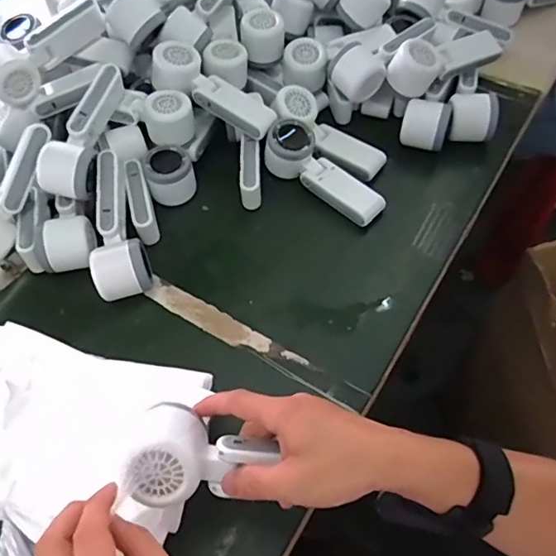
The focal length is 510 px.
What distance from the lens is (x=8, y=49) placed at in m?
0.61

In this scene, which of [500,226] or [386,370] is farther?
[500,226]

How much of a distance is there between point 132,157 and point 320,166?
232 millimetres

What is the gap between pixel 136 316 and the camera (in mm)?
556

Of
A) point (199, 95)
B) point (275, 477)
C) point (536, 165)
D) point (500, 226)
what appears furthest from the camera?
point (500, 226)

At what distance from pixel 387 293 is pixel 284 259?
0.12 m

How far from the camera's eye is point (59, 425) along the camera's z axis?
0.44m

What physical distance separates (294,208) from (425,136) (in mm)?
196

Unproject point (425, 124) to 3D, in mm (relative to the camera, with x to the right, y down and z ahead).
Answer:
(187, -194, 647)

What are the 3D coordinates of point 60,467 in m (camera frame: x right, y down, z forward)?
(-0.180, 0.158, 0.422)

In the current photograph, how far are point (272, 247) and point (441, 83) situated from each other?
326 mm

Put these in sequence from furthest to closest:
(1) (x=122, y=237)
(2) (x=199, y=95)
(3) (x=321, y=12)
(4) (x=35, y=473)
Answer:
(3) (x=321, y=12)
(2) (x=199, y=95)
(1) (x=122, y=237)
(4) (x=35, y=473)

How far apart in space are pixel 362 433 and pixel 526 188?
1015 mm

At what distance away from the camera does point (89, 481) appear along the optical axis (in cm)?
42.0

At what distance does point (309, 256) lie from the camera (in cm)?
58.7

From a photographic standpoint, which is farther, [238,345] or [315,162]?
[315,162]

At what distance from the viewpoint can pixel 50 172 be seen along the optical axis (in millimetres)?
549

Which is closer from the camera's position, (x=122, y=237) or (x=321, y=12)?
(x=122, y=237)

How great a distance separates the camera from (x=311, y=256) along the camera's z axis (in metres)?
0.59

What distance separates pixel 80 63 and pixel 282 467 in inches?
22.96

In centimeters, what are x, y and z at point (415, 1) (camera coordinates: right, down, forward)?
(20.0, -40.2, 74.3)

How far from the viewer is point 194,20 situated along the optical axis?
653 mm

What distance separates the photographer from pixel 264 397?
14.58 inches
